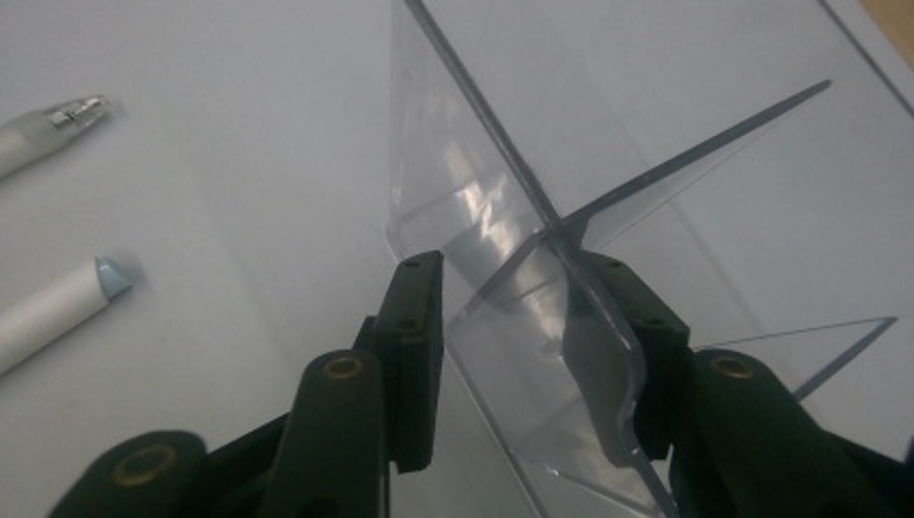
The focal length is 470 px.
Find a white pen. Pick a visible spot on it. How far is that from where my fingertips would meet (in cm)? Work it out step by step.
Where the fingertips would meet: pixel (494, 286), depth ~ 11.2 cm
White pen: pixel (42, 130), depth ~ 13.9 cm
Ahead = object depth - fingertip depth = 13.9 - 11.2 = 2.7 cm
Right of the fingertips ~ -13.3 cm
Down from the fingertips ~ -4.5 cm
Distance = sqrt(ahead**2 + right**2 + down**2) = sqrt(2.7**2 + (-13.3)**2 + (-4.5)**2) = 14.3 cm
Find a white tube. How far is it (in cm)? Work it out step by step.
Pixel: (48, 314)
Edges: (42, 291), (67, 329)
Span in the image = sqrt((67 - 42)**2 + (329 - 291)**2) = 45 px
Real span ~ 1.2 cm
Depth = focal length * real span / span in the image = 470 * 1.2 / 45 = 12.5 cm
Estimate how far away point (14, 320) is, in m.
0.12
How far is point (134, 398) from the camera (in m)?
0.13
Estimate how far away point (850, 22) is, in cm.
23.1
